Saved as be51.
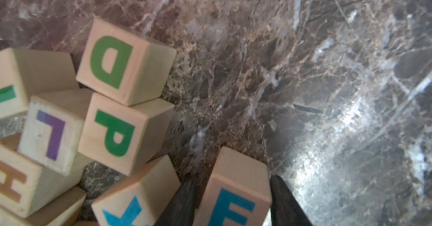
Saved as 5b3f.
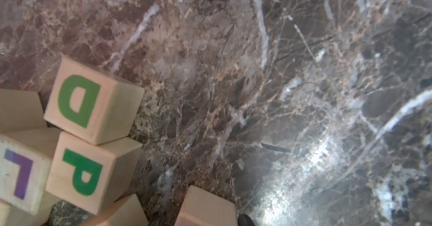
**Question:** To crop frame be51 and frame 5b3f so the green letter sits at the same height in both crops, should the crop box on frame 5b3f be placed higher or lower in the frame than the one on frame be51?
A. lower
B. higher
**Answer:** A. lower

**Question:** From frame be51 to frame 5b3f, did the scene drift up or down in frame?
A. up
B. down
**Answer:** B. down

